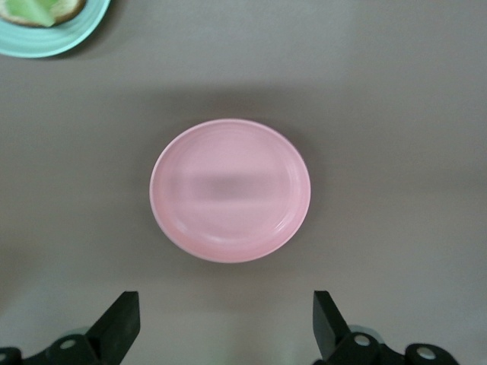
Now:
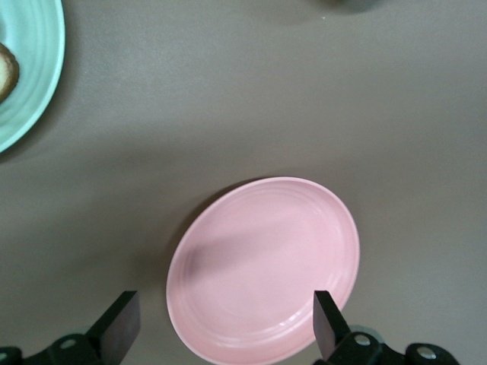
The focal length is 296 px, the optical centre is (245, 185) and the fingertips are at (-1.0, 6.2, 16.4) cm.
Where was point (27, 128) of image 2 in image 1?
[84, 37]
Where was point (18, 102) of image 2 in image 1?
[83, 19]
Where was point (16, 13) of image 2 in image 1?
out of view
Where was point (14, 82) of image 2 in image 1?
[82, 4]
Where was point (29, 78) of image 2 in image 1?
[92, 3]
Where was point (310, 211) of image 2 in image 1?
[278, 160]
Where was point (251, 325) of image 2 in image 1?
[216, 231]
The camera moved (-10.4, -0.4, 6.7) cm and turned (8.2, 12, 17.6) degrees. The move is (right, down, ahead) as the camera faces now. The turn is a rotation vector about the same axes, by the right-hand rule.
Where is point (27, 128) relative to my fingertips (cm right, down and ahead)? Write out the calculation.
Match in image 1: (84, 37)
Lens distortion: small
Without the rotation = (84, 37) rotated by (-8.2, -12, -17.6) degrees = (-33, 137)
Shift in x = -33 - 27 = -60 px
Pixels from centre = -33 - 245 = -278 px
Depth = (focal length * move right - pixels from centre * move ahead) / shift = (296 * (-10.4) - (-278) * 6.7) / (-60) = (-3078.4 - (-1862.6)) / (-60) = -1215.8 / (-60) = 20.3 cm
Right of the camera ~ -15.2 cm
Down from the camera ~ -4.0 cm
Offset = (right, down, depth) - fingertips = (-15.2, -4.0, 20.3) - (-1.0, 6.2, 16.4) = (-14.2, -10.2, 3.9) cm
Between the fingers? no
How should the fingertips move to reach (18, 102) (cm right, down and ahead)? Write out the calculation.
Match in image 1: (83, 19)
Lens distortion: small
Without the rotation = (83, 19) rotated by (-8.2, -12, -17.6) degrees = (-39, 119)
Shift in x = -39 - 18 = -57 px
Pixels from centre = -39 - 245 = -284 px
Depth = (focal length * move right - pixels from centre * move ahead) / shift = (296 * (-10.4) - (-284) * 6.7) / (-57) = (-3078.4 - (-1902.8)) / (-57) = -1175.6 / (-57) = 20.6 cm
Right of the camera ~ -16.0 cm
Down from the camera ~ -5.9 cm
Offset = (right, down, depth) - fingertips = (-16.0, -5.9, 20.6) - (-1.0, 6.2, 16.4) = (-15.0, -12.1, 4.2) cm
Between the fingers? no
